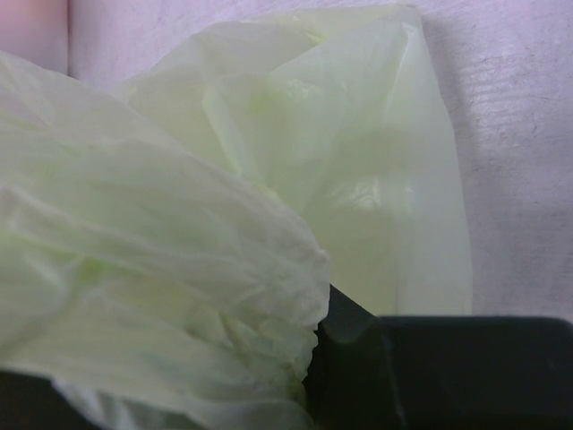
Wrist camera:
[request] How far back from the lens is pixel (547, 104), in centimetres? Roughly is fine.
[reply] 13
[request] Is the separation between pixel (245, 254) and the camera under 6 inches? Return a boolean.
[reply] True
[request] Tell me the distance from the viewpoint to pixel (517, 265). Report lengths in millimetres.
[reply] 149
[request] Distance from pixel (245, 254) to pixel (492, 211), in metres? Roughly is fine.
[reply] 0.12
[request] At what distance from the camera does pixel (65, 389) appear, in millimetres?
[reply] 29
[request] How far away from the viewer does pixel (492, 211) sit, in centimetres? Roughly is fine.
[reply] 15
